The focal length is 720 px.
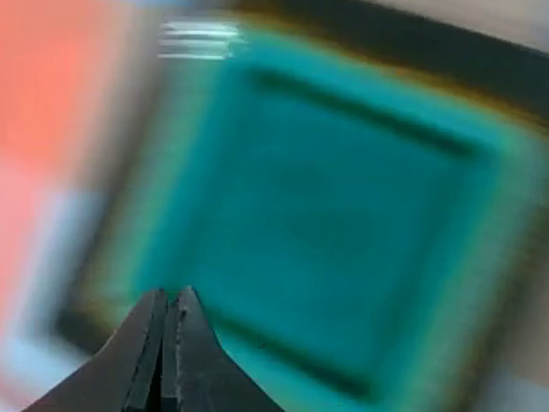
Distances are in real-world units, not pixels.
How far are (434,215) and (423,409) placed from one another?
0.08 meters

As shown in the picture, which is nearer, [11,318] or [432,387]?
[432,387]

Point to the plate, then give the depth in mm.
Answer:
(356, 205), 333 mm

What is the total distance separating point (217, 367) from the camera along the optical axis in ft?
0.32

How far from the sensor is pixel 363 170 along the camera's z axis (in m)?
0.33

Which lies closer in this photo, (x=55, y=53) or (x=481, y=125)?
(x=481, y=125)

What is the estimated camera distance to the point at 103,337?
36.1cm

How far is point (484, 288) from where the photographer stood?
0.32 metres

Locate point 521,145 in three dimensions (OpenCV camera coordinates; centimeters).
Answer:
(10.4, -2.6, 31.7)

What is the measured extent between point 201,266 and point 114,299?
5.1cm

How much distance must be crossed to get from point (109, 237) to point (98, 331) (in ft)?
0.16

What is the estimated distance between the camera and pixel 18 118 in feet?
1.26

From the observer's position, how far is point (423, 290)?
12.68 inches

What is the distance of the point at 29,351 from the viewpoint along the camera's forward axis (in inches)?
14.71

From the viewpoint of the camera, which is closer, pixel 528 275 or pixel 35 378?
pixel 528 275

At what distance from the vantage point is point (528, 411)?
307 mm

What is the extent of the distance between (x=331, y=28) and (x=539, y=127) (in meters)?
0.10

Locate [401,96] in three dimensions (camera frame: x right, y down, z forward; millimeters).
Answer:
(57, -50, 332)
